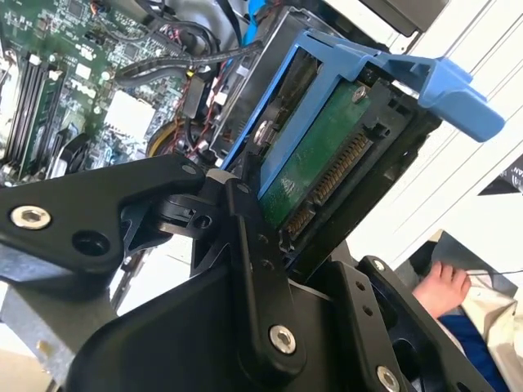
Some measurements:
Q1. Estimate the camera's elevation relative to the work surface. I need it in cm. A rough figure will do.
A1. The camera is at 36cm.

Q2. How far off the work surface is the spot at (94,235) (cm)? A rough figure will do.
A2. Its height is 30cm.

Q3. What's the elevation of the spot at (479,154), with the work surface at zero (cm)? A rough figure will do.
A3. Its height is 0cm.

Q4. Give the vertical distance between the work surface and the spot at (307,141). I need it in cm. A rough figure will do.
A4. It's 25cm up.

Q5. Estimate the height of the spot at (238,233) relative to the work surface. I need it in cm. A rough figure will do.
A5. It's 29cm up.

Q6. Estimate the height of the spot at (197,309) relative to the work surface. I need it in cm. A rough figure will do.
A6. It's 31cm up.

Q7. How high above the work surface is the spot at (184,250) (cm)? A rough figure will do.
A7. It's 15cm up.

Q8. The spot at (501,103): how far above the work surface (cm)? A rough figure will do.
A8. It's 0cm up.

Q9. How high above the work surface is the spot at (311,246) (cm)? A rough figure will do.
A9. Its height is 28cm.

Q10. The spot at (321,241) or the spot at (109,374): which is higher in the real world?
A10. The spot at (109,374) is higher.

